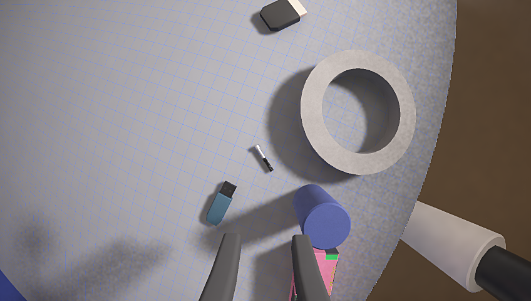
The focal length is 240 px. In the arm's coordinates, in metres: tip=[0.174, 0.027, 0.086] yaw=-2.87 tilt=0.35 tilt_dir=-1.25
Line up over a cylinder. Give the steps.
Cylinder: at (321, 217)
Spot straight below the gripper: (269, 199)
Error right in the picture ≈ 0.035 m
Error up in the picture ≈ 0.006 m (measured parallel to the ground, though from here the point appears below the landing spot)
Picture right, in the arm's axes = (cos(yaw), sin(yaw)) = (cos(-2.87), sin(-2.87)) = (-0.963, -0.268)
Picture up, in the arm's axes = (-sin(yaw), cos(yaw)) = (0.268, -0.963)
Move = error right × picture right + error up × picture up = 0.035 × (-0.963, -0.268) + 0.006 × (0.268, -0.963) = (-0.032, -0.015) m
Goal = tip + move = (0.174, 0.027) + (-0.032, -0.015) = (0.142, 0.012) m
Length of the move = √((-0.032)² + (-0.015)²) = 0.035 m
Already lined up (within 0.02 m)? 0.035 ≥ 0.02, so no
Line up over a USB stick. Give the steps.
USB stick: at (220, 204)
Spot straight below the gripper: (269, 199)
Error right in the picture ≈ -0.044 m
Error up in the picture ≈ -0.003 m
Picture right, in the arm's axes = (cos(yaw), sin(yaw)) = (cos(-2.87), sin(-2.87)) = (-0.963, -0.268)
Picture up, in the arm's axes = (-sin(yaw), cos(yaw)) = (0.268, -0.963)
Move = error right × picture right + error up × picture up = -0.044 × (-0.963, -0.268) + (-0.003) × (0.268, -0.963) = (0.042, 0.015) m
Goal = tip + move = (0.174, 0.027) + (0.042, 0.015) = (0.216, 0.042) m
Length of the move = √(0.042² + 0.015²) = 0.045 m
Already lined up (within 0.02 m)? 0.045 ≥ 0.02, so no
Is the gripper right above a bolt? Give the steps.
Bolt: at (263, 157)
Spot straight below the gripper: (269, 199)
Error right in the picture ≈ -0.005 m
Error up in the picture ≈ 0.041 m
Picture right, in the arm's axes = (cos(yaw), sin(yaw)) = (cos(-2.87), sin(-2.87)) = (-0.963, -0.268)
Picture up, in the arm's axes = (-sin(yaw), cos(yaw)) = (0.268, -0.963)
Move = error right × picture right + error up × picture up = -0.005 × (-0.963, -0.268) + 0.041 × (0.268, -0.963) = (0.016, -0.038) m
Goal = tip + move = (0.174, 0.027) + (0.016, -0.038) = (0.190, -0.011) m
Length of the move = √(0.016² + (-0.038)²) = 0.041 m
Lined up (within 0.02 m)? 0.041 ≥ 0.02, so no
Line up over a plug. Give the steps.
Plug: at (282, 14)
Spot straight below the gripper: (269, 199)
Error right in the picture ≈ 0.011 m
Error up in the picture ≈ 0.180 m
Picture right, in the arm's axes = (cos(yaw), sin(yaw)) = (cos(-2.87), sin(-2.87)) = (-0.963, -0.268)
Picture up, in the arm's axes = (-sin(yaw), cos(yaw)) = (0.268, -0.963)
Move = error right × picture right + error up × picture up = 0.011 × (-0.963, -0.268) + 0.180 × (0.268, -0.963) = (0.038, -0.176) m
Goal = tip + move = (0.174, 0.027) + (0.038, -0.176) = (0.212, -0.149) m
Length of the move = √(0.038² + (-0.176)²) = 0.180 m
Already lined up (within 0.02 m)? 0.180 ≥ 0.02, so no
